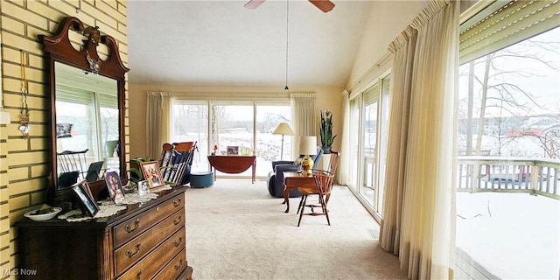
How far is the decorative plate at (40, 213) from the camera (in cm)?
117.2
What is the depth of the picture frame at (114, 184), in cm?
147.0
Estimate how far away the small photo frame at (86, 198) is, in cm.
122.9
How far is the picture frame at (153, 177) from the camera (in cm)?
173.5
